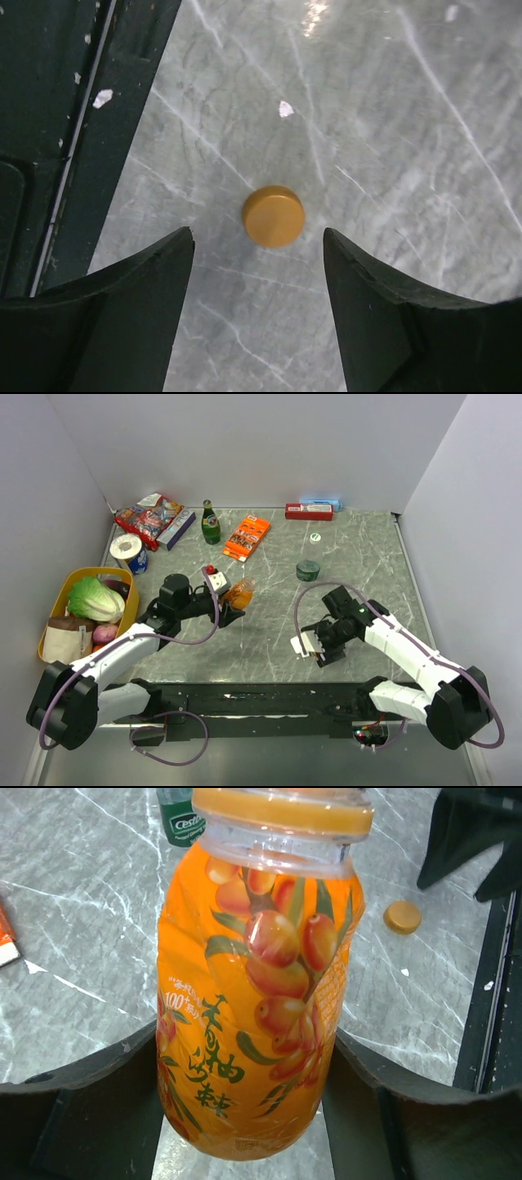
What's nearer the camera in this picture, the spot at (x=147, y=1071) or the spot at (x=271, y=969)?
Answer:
spot at (x=271, y=969)
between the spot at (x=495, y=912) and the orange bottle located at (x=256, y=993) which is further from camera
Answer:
spot at (x=495, y=912)
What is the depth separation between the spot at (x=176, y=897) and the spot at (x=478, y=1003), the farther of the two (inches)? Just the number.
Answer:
10.2
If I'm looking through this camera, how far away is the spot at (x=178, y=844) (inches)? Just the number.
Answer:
13.8
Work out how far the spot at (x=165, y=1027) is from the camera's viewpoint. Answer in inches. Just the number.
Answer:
3.6
